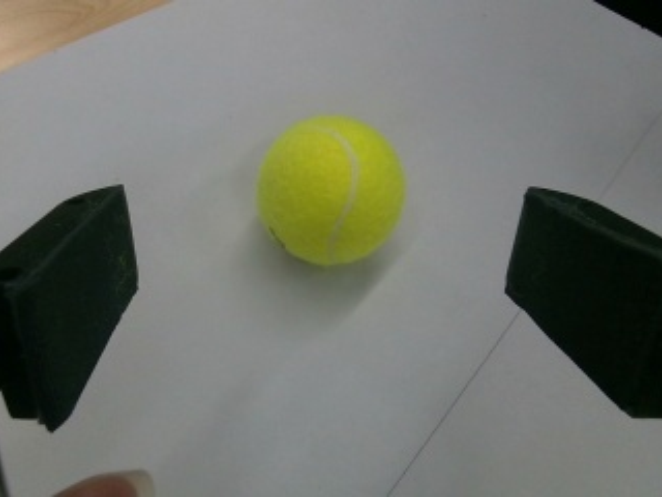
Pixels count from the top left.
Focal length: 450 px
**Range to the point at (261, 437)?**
It's 6.9in away.

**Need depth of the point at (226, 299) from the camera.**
Maybe 7.9in.

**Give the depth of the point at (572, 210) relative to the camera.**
That's 3.4in.

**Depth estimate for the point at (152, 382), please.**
Maybe 6.9in.

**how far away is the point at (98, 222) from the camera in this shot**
3.2in or so.

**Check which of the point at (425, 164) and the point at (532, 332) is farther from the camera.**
The point at (425, 164).

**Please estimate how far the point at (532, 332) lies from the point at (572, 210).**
They're about 6.2in apart.

